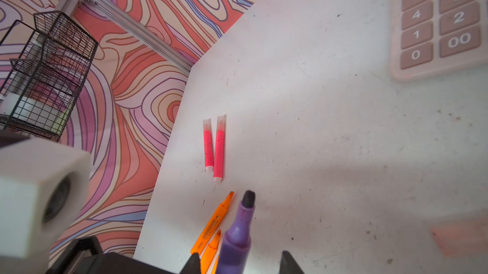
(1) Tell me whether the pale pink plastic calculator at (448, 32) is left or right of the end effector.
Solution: Right
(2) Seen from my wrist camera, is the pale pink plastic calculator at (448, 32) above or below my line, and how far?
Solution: Up: 10.4 centimeters
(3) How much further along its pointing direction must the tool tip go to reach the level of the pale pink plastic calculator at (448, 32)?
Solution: 9.2 centimeters
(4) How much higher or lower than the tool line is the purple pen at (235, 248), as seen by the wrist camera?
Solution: Up: 1.1 centimeters
